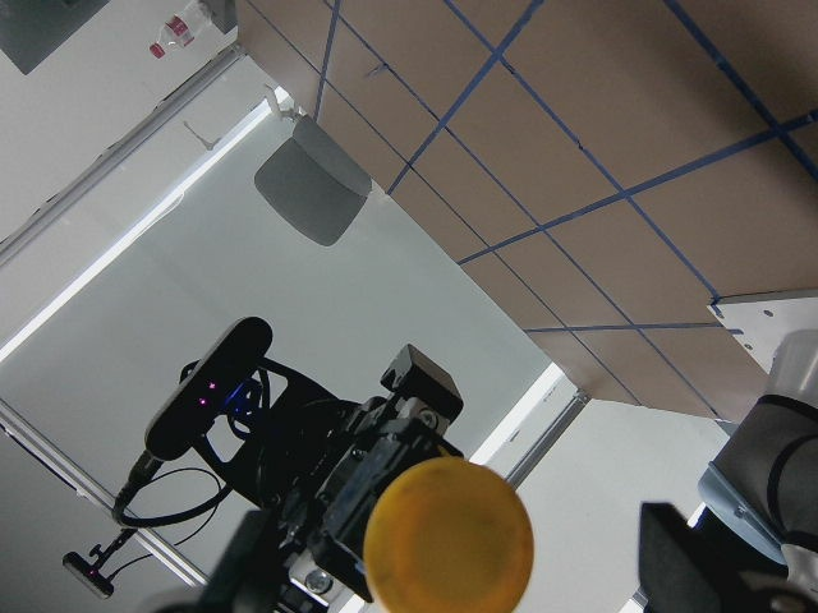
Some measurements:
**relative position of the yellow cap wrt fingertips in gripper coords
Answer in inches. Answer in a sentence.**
Along the gripper's own axes, the yellow cap is offset from the fingertips by 0.0 inches to the left, 0.6 inches down and 0.9 inches forward.

